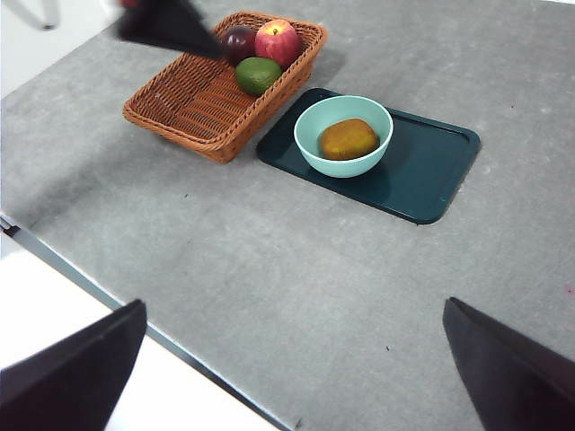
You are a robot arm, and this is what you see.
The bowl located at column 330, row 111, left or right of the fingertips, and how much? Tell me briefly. My estimate is 47 mm to the right.
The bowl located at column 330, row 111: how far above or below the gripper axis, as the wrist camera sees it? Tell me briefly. Target offset 5 mm up.
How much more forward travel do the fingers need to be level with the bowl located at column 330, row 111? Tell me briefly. 443 mm in the pointing direction.
